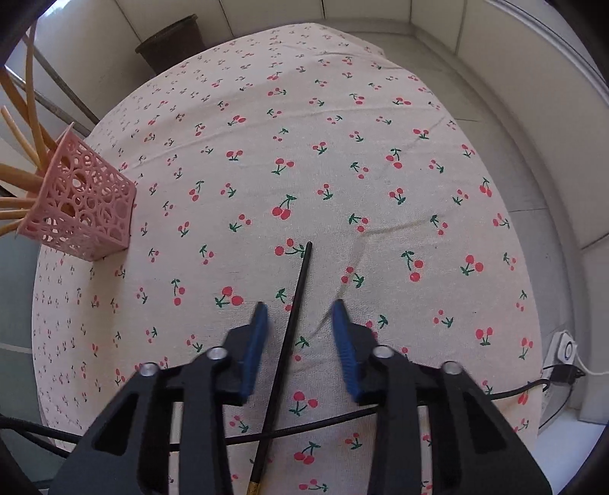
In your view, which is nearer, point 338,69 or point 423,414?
point 423,414

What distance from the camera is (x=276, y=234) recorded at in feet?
0.473

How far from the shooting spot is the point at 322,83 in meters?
0.185

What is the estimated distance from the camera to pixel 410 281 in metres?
0.123

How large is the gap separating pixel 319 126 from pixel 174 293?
0.165 metres

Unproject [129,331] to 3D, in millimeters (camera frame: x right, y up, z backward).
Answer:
(-134, -62, -140)

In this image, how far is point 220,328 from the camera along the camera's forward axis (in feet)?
0.429

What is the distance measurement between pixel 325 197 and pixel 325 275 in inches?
1.99

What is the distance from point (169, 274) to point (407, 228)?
0.163 m

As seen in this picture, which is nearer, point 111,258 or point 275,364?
point 275,364

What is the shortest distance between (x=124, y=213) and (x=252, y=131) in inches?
5.36

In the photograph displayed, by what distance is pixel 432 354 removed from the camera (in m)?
0.107

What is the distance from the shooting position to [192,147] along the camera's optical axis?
0.608ft

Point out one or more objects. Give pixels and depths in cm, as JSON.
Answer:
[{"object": "cloth", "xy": [381, 190], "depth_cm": 14.3}]

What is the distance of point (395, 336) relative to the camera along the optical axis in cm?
11.5

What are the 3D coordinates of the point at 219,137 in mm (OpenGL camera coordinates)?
(-72, 101, -182)

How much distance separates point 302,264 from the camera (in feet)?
0.445

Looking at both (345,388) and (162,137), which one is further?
(162,137)
